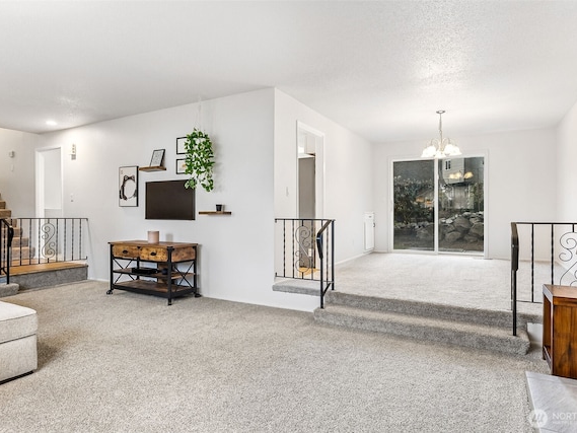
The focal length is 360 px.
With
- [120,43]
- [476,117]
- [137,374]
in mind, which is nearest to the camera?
[137,374]

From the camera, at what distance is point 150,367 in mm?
2870

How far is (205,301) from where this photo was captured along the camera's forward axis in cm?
492

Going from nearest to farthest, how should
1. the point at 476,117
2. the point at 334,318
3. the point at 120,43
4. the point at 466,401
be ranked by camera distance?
the point at 466,401, the point at 120,43, the point at 334,318, the point at 476,117

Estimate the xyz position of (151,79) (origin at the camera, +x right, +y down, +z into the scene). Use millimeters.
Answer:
(-1601, -1605, 4263)

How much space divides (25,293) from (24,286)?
290 millimetres

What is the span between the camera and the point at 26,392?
8.18 ft

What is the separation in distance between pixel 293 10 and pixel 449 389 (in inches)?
118

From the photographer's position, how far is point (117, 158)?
20.2 feet

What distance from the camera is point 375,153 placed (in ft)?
27.6

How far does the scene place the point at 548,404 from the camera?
1.95m

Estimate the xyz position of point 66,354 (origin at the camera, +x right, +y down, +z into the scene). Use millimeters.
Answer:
(-1906, 1185, 3146)

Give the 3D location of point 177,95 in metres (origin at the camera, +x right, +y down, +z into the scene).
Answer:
(-1.49, -1.63, 4.90)

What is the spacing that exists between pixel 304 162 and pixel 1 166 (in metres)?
6.66

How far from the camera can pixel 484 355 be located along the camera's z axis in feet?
10.0

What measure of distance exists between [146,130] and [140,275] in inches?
91.2

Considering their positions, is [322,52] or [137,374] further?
[322,52]

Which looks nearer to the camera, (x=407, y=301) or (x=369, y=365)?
(x=369, y=365)

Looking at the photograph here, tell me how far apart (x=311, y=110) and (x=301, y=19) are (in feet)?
8.76

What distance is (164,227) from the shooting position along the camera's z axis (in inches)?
223

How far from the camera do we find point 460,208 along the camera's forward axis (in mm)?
7615

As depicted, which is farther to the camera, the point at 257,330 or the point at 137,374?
the point at 257,330

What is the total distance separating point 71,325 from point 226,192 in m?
2.36
